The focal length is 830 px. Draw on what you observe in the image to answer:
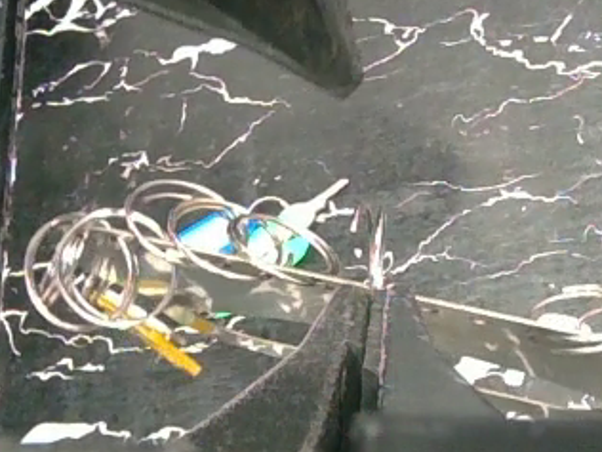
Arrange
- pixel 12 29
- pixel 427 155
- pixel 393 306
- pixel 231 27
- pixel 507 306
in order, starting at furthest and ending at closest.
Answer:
pixel 12 29 > pixel 427 155 > pixel 507 306 > pixel 231 27 > pixel 393 306

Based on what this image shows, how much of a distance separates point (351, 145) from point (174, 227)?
7.7cm

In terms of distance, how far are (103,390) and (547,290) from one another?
163 mm

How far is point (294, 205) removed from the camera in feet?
1.075

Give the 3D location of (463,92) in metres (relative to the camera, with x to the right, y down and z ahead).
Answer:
(0.068, -0.055, 0.336)

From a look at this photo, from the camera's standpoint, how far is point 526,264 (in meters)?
0.297

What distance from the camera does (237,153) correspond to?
34.3 cm

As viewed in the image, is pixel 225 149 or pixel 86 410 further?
pixel 225 149

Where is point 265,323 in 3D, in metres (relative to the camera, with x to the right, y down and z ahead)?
(-0.012, 0.035, 0.306)

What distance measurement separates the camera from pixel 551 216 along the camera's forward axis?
0.998 feet

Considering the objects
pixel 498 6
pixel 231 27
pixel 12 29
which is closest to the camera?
pixel 231 27

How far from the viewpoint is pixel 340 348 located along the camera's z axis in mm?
109

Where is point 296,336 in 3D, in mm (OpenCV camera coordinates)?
(-1, 40, 303)

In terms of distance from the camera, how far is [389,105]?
0.340 metres

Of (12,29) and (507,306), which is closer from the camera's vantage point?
(507,306)

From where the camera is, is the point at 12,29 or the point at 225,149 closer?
the point at 225,149

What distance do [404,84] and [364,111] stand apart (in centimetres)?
2.1

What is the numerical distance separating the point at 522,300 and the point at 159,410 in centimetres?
13.5

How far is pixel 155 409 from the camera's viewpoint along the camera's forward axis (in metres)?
0.302

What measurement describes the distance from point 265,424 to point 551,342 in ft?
0.677

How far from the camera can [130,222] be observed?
13.08 inches

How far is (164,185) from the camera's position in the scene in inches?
13.50

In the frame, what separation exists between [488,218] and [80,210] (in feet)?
0.533
